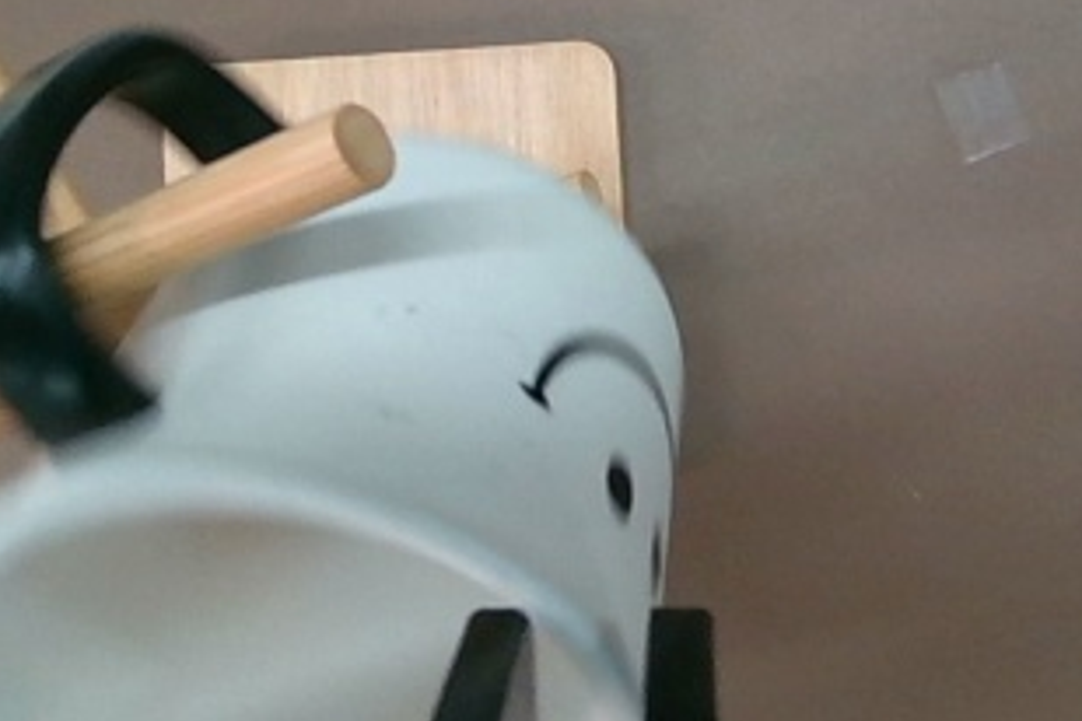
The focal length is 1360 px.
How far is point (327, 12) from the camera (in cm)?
48.6
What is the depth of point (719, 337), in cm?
47.3
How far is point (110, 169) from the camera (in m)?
0.489
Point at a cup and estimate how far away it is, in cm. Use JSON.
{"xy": [404, 421], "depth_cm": 15.7}
